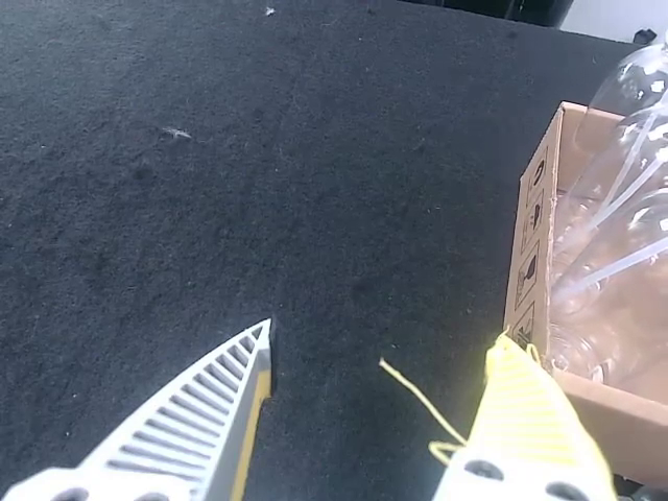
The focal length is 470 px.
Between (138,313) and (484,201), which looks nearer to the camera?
(138,313)

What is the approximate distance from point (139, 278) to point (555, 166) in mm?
194

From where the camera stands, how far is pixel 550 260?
0.181 metres

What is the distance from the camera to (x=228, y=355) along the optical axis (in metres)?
0.113

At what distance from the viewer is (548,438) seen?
8.6 centimetres

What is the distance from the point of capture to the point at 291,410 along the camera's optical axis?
187mm

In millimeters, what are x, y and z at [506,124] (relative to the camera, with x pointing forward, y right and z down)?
(305, 118, -77)

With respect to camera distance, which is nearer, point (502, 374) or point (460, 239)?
point (502, 374)

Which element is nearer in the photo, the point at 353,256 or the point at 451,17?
the point at 353,256

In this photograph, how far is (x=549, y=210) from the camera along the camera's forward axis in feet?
0.651

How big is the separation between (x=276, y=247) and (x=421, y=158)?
0.107 meters

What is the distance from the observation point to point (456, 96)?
318 mm

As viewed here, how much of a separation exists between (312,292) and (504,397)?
0.125m

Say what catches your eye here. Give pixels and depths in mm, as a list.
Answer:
- box [529, 245]: 213 mm

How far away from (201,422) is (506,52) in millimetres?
357

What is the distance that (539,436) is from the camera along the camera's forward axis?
88 mm

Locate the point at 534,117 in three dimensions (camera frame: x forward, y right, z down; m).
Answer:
(0.312, 0.139, -0.083)

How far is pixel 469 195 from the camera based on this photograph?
10.42 inches
